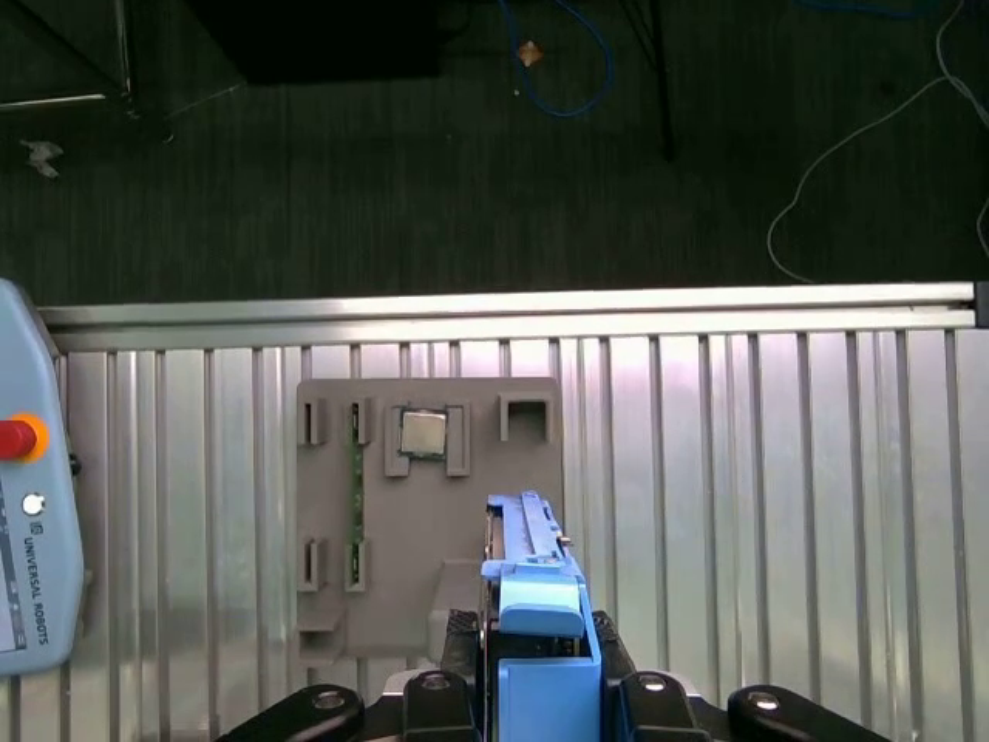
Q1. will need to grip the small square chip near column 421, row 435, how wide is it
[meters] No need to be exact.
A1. 0.03m

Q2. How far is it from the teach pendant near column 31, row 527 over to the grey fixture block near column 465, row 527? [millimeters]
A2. 320mm

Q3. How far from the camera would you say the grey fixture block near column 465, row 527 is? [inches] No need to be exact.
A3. 19in

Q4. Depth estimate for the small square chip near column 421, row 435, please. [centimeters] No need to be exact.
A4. 46cm

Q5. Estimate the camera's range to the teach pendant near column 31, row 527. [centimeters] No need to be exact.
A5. 44cm

